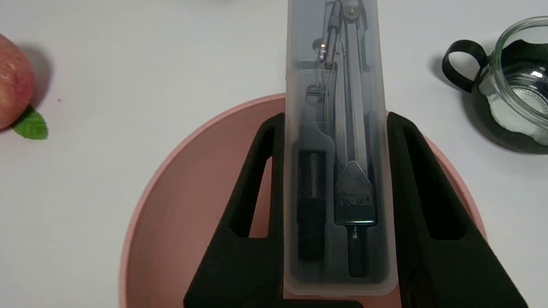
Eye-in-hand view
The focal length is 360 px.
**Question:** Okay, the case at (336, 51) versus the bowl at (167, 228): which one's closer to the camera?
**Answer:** case

